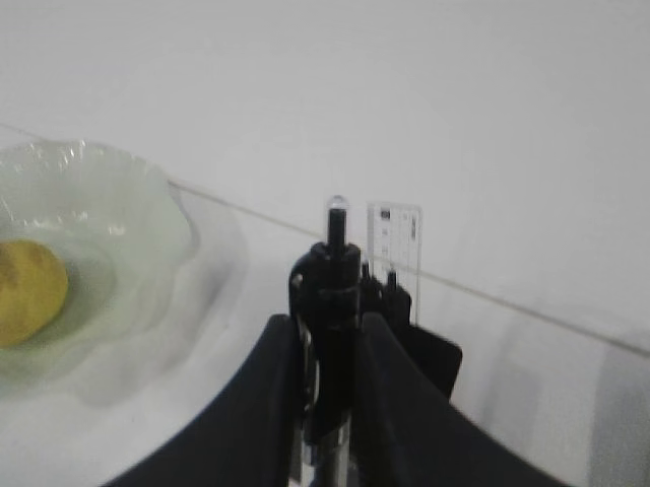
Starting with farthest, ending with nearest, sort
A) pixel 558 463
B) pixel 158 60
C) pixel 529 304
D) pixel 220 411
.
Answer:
pixel 158 60, pixel 529 304, pixel 558 463, pixel 220 411

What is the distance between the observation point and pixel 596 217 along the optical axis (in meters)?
0.465

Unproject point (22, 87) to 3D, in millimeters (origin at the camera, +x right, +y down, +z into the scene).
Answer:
(-347, -156, 573)

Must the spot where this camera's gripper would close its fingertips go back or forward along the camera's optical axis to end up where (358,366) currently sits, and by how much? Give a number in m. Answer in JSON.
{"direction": "back", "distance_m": 0.020}

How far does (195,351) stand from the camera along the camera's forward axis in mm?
372

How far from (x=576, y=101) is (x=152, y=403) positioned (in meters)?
0.539

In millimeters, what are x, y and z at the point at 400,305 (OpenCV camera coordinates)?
(41, 46, 281)

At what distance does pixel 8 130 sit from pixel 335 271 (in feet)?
1.792

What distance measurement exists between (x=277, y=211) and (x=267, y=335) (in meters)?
0.362

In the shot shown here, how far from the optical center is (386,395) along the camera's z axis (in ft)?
0.269

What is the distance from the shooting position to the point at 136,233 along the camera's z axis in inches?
16.74

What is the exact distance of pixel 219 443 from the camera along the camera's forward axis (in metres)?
0.068

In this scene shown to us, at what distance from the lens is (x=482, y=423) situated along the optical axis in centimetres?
34.3

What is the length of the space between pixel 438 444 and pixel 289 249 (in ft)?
1.218

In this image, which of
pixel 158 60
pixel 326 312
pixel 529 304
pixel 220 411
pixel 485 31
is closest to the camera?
pixel 220 411

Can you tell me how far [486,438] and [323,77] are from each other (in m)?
0.569

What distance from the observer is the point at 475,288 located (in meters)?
0.413

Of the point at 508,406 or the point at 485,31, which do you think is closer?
the point at 508,406

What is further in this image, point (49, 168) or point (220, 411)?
point (49, 168)

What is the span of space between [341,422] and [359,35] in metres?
0.625

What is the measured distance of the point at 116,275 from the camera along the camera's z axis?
0.411 meters

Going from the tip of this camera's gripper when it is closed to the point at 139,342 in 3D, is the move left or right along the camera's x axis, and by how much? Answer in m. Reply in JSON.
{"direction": "left", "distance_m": 0.140}

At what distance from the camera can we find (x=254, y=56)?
0.625 metres

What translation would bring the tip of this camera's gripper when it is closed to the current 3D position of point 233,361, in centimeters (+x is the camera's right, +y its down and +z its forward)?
(-6.8, 7.6, 24.6)

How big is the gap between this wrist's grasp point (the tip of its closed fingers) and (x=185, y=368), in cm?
27.4

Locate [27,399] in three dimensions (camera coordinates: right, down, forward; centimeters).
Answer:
(-20.6, 12.1, 34.7)
